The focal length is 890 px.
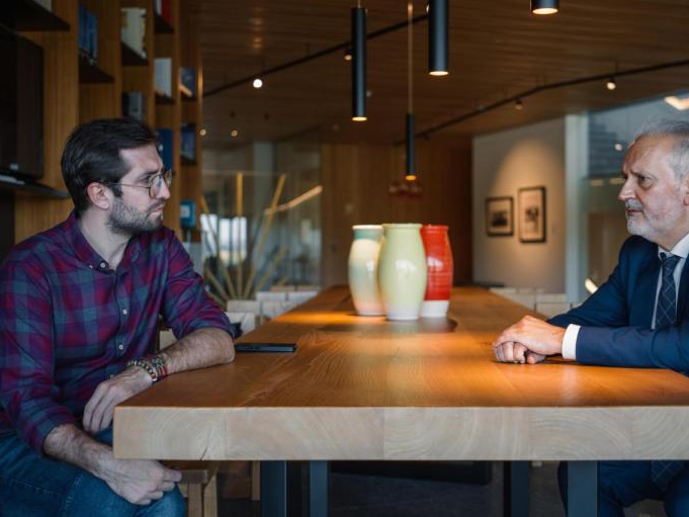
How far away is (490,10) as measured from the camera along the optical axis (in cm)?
650

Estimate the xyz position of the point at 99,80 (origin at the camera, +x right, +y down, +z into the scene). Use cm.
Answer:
(-129, -94, 477)

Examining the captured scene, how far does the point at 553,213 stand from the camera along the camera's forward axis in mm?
12274

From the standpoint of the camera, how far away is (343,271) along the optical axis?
51.0ft

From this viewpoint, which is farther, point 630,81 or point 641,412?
point 630,81

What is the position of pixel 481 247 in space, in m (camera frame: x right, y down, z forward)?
(2.24, -0.18, 14.40)

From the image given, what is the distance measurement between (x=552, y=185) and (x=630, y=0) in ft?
20.3

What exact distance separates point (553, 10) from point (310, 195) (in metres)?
10.6

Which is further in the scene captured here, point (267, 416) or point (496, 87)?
point (496, 87)

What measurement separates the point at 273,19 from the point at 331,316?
176 inches

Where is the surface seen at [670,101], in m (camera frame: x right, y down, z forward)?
(3.90, -1.88, 10.41)

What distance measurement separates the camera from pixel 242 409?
124 cm

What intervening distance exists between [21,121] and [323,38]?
13.4 feet

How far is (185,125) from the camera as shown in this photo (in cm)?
684

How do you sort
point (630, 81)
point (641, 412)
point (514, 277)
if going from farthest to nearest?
point (514, 277) > point (630, 81) > point (641, 412)

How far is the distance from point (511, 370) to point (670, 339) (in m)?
0.33

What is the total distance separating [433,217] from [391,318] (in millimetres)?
13932

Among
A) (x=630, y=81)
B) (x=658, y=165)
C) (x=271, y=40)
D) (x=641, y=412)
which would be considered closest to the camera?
(x=641, y=412)

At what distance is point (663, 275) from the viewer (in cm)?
206

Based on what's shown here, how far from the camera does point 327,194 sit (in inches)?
615

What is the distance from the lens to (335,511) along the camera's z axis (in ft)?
12.1

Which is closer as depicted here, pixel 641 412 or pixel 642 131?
pixel 641 412

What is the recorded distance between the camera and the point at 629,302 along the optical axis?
7.17 ft
